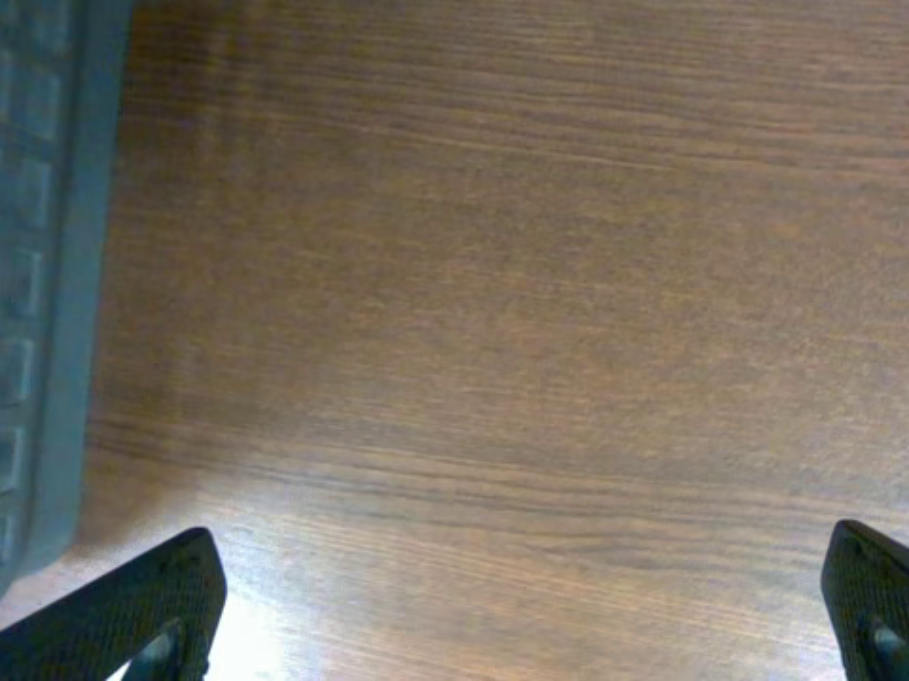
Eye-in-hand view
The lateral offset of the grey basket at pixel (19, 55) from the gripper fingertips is 0.197 m left.
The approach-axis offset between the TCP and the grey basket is 0.190 m.
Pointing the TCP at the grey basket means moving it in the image up.
